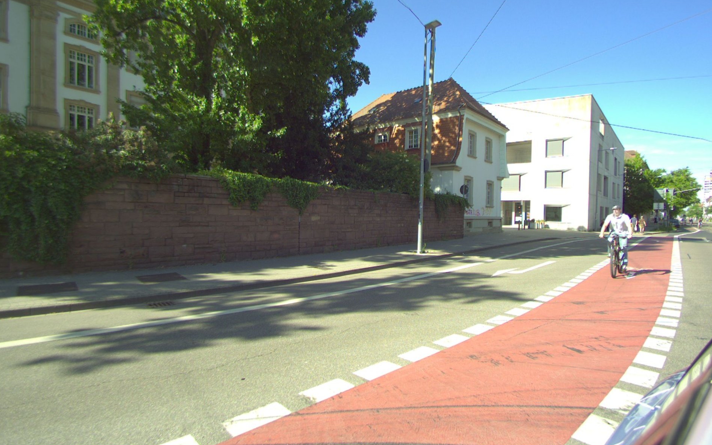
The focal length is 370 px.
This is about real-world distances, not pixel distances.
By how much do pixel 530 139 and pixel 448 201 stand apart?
91.8 ft

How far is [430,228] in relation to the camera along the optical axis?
19785 mm

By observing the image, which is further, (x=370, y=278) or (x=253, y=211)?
(x=253, y=211)

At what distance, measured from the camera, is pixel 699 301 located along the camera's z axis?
271 inches

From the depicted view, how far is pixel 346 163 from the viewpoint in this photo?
1641 centimetres

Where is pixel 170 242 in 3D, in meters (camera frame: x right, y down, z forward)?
(-4.87, 0.50, 9.75)

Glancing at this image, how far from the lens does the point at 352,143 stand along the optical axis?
63.7ft

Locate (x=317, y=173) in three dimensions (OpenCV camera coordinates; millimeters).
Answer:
(-1855, -2270, 18038)

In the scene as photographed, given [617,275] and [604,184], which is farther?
[604,184]

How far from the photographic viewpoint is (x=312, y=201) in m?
13.2

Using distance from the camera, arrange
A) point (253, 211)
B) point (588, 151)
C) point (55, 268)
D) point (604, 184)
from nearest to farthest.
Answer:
point (55, 268), point (253, 211), point (588, 151), point (604, 184)

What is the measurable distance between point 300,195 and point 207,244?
3.48 meters

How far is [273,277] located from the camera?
897cm

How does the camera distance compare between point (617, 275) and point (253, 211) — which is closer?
point (617, 275)

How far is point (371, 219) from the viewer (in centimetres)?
1586

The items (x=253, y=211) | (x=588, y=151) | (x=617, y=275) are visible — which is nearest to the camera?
(x=617, y=275)

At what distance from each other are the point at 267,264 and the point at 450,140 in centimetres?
1706

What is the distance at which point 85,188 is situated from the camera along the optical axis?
8.42 metres

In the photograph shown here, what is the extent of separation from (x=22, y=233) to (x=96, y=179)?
5.69 feet

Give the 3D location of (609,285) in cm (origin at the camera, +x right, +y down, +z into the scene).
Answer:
(572, 137, 856)

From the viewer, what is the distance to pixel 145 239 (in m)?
9.37

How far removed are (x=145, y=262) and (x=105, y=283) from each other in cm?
179

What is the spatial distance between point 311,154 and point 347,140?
9.86 feet
